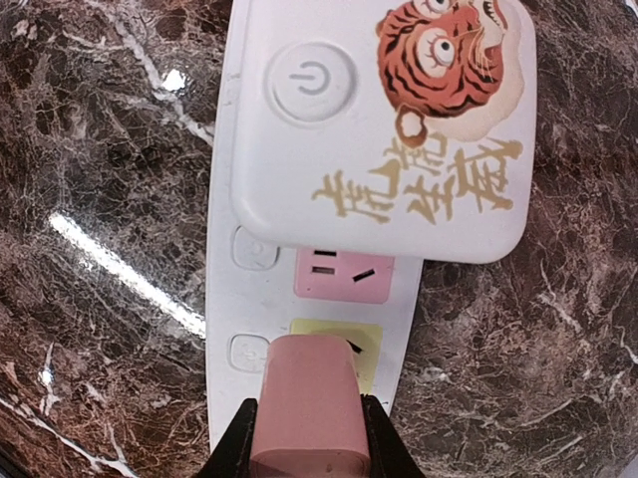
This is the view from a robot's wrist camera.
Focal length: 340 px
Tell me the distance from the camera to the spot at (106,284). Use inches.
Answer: 5.9 inches
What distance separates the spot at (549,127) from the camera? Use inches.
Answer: 5.3 inches
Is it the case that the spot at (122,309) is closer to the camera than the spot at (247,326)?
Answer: no
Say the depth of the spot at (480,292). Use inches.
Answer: 5.9 inches
